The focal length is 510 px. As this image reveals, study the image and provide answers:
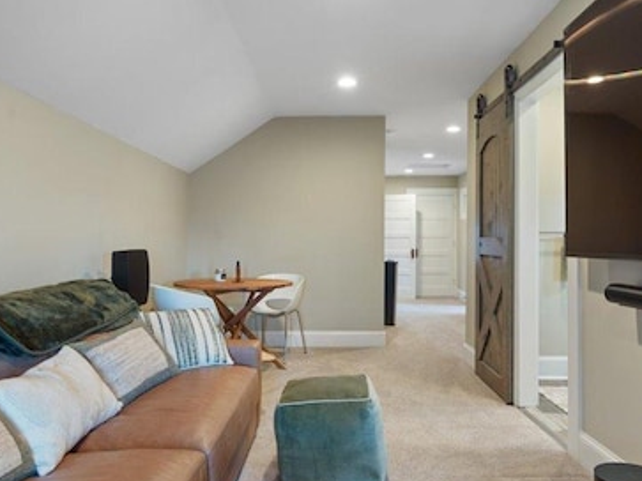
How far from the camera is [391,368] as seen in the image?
4.61 metres

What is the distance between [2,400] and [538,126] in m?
3.67

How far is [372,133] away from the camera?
5.55 metres

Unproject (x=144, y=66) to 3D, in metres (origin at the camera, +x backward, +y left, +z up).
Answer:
(-3.07, 1.06, 1.05)

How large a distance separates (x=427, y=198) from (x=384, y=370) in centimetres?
607

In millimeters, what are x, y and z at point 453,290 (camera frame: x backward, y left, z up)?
(-10243, -2662, -1001)

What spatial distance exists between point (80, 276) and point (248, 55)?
75.8 inches

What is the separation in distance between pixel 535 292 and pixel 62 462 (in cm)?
299

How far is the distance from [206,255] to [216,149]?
1.16m

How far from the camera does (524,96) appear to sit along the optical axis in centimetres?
339

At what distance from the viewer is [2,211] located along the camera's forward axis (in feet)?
8.07

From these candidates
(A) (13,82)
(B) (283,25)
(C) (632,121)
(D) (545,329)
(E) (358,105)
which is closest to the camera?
(C) (632,121)

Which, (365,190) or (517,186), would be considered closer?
(517,186)

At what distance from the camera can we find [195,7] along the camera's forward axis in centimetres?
280

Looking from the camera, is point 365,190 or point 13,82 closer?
point 13,82

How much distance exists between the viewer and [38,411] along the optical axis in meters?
1.62

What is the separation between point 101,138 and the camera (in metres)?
3.50

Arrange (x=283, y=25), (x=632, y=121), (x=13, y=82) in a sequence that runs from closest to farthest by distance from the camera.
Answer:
(x=632, y=121) < (x=13, y=82) < (x=283, y=25)

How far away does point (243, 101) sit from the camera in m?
4.58

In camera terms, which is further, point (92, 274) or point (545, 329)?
point (545, 329)

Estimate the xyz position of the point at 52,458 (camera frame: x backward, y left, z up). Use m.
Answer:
(-1.58, 0.82, -0.66)

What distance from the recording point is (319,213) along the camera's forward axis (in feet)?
18.3

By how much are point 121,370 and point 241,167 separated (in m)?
3.62
